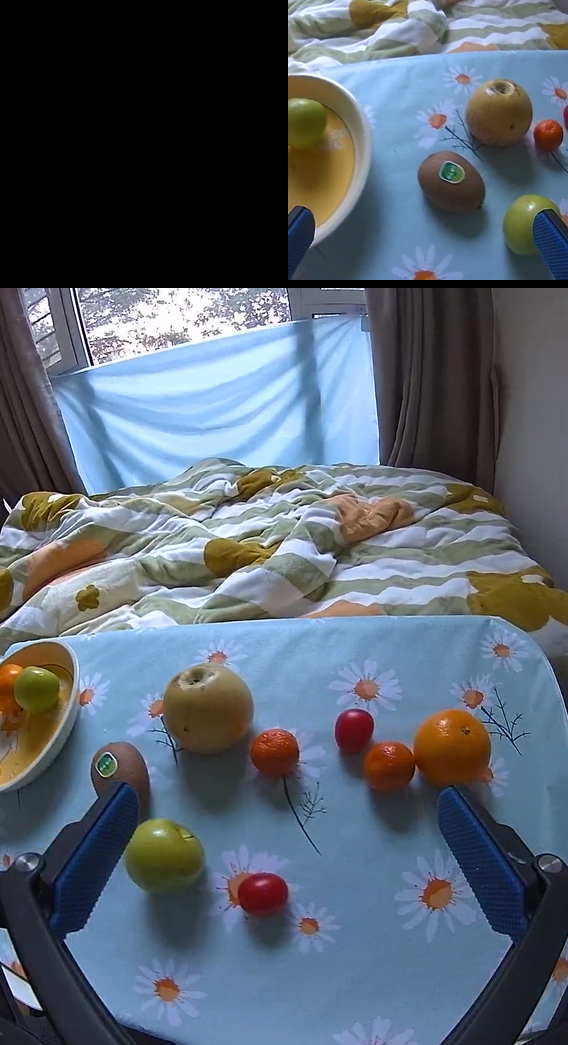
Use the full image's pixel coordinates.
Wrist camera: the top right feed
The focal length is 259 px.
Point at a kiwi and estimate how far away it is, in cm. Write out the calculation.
Position in the image: (451, 182)
Edge pixels: (426, 158), (477, 209)
Span in the image = sqrt((477 - 426)**2 + (209 - 158)**2) = 72 px
True span ~ 6.4 cm
Depth = focal length * true span / span in the image = 259 * 6.4 / 72 = 23.0 cm
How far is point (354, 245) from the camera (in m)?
0.21
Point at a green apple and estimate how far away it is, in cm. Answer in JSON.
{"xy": [301, 123], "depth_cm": 21.7}
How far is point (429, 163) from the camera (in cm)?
22.7
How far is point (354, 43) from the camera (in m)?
0.62
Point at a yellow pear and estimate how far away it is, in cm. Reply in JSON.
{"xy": [499, 118], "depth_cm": 23.8}
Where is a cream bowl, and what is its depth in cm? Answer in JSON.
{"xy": [347, 114], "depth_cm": 25.8}
